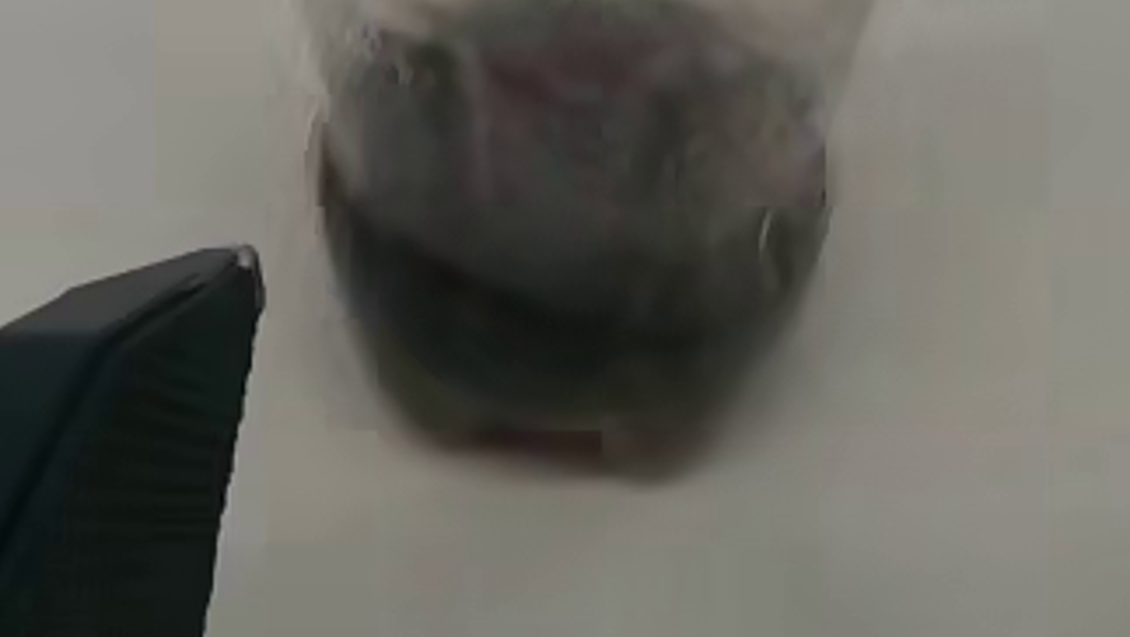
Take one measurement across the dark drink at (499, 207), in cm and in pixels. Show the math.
True size ~ 6.6 cm
Edge pixels: (319, 177), (813, 261)
Apparent size = sqrt((813 - 319)**2 + (261 - 177)**2) = 501 px
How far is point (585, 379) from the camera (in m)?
0.165
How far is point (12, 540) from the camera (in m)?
0.063
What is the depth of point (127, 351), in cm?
7.7
